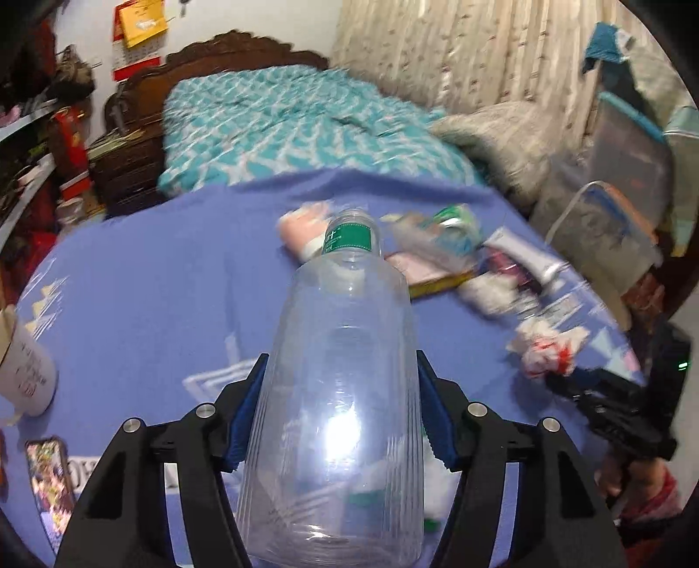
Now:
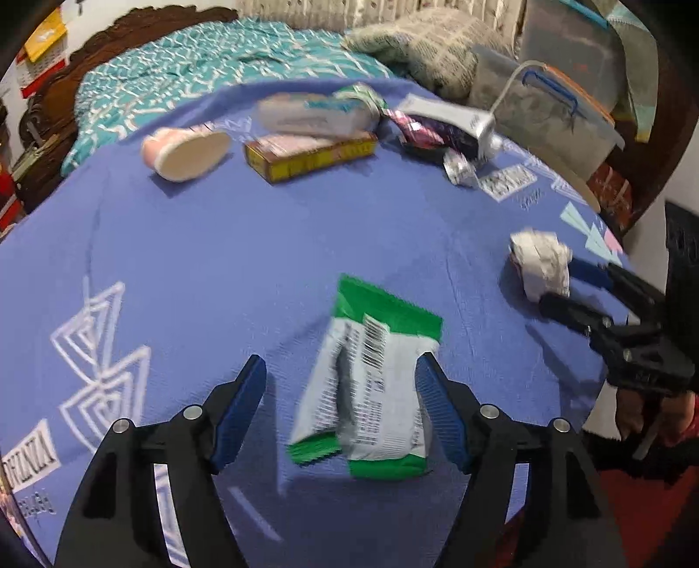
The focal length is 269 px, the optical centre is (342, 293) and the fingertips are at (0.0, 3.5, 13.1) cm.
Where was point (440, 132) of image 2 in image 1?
[519, 269]
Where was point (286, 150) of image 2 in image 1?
[417, 276]
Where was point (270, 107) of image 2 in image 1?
[405, 228]
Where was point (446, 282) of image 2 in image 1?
[507, 391]
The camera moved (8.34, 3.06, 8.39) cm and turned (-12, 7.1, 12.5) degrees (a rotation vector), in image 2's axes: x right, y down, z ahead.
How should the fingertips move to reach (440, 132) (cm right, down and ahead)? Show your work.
In image 1: (519, 269)
Lens distortion: too large to triangulate
Estimated depth ≈ 24.3 cm
Right of the camera ≈ 10.7 cm
Down from the camera ≈ -17.8 cm
Offset = (right, down, depth) − fingertips = (10.7, -17.8, 24.3) − (0.0, 3.5, 13.1) = (10.7, -21.3, 11.2) cm
Is that point where the fingertips would close? no
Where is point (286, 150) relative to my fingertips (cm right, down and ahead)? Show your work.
In image 1: (417, 276)
Lens distortion: too large to triangulate
Estimated depth ≈ 20.8 cm
Right of the camera ≈ -5.0 cm
Down from the camera ≈ -12.6 cm
Offset = (right, down, depth) − fingertips = (-5.0, -12.6, 20.8) − (0.0, 3.5, 13.1) = (-5.0, -16.1, 7.7) cm
Is that point where the fingertips would close? no
